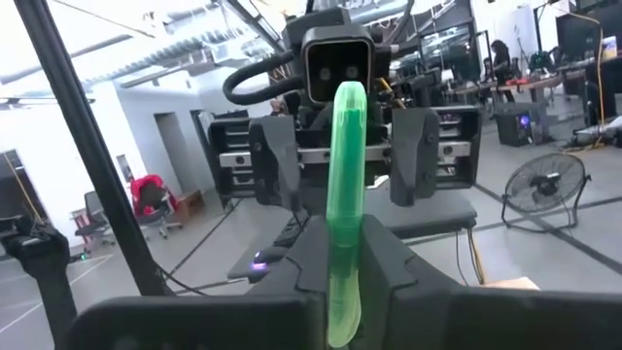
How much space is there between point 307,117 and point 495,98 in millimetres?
5931

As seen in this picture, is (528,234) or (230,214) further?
(230,214)

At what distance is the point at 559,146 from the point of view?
13.151 ft

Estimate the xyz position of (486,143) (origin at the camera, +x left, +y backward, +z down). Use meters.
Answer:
(-2.919, -5.104, -0.550)

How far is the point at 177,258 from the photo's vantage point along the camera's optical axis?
13.135 feet

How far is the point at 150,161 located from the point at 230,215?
185.7 centimetres

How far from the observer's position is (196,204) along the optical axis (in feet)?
19.763

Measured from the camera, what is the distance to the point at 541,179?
2.334 metres

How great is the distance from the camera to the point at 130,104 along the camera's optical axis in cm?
546.0

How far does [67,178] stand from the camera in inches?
192.48

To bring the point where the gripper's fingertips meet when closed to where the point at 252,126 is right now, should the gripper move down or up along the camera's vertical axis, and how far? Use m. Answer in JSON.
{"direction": "up", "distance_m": 0.050}

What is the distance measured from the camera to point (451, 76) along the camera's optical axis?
5567 mm

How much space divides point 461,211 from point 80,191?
580.9 cm

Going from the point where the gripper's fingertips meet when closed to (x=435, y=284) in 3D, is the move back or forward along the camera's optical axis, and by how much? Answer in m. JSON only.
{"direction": "back", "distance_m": 0.049}

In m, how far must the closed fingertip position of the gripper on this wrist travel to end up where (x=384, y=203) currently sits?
0.966

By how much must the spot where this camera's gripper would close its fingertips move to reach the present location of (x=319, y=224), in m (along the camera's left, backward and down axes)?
(0.007, 0.012, -0.004)

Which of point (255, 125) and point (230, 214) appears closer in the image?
point (255, 125)

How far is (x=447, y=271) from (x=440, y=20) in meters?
4.940

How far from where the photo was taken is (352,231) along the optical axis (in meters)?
0.093

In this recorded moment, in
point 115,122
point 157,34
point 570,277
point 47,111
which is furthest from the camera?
point 115,122

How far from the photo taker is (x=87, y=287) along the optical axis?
3.850 meters

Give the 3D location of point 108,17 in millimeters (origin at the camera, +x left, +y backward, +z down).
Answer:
(2428, -3783, -1947)

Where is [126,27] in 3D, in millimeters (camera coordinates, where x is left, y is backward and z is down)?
(2352, -4043, -1940)

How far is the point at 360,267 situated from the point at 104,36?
5.373m

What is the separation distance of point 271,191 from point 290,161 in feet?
0.140

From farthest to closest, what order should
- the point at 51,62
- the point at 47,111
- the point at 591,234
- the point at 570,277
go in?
the point at 47,111 → the point at 591,234 → the point at 570,277 → the point at 51,62

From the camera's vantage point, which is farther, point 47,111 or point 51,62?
point 47,111
